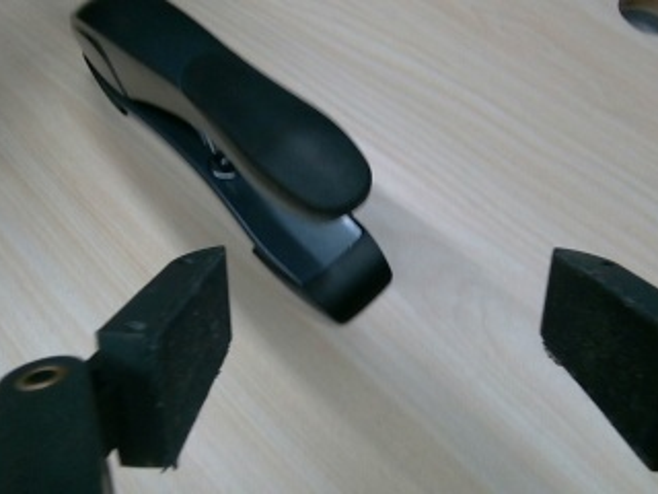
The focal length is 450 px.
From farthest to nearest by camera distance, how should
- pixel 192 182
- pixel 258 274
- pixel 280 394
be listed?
pixel 192 182 > pixel 258 274 > pixel 280 394

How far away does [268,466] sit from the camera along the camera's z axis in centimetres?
20.1

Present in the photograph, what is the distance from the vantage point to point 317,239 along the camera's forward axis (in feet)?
0.754

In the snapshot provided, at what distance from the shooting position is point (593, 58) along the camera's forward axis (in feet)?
0.955

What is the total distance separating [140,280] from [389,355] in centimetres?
13.6

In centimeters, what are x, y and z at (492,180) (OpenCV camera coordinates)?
(9.5, -3.9, 25.7)

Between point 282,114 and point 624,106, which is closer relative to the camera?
point 282,114

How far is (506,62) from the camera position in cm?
29.2

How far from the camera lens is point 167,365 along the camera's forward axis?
0.068m

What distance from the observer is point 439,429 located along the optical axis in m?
0.204

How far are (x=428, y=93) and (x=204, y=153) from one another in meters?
0.145

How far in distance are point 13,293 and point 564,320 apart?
263mm

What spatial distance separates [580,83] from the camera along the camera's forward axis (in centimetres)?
28.3

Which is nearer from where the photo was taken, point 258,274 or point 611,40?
point 258,274

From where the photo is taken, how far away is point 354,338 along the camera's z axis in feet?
0.730

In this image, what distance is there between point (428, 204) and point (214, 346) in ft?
0.615

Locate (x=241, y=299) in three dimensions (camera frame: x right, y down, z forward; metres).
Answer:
(-0.045, 0.027, 0.234)

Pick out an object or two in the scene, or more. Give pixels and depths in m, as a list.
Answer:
- black stapler (241, 153): 0.161 m
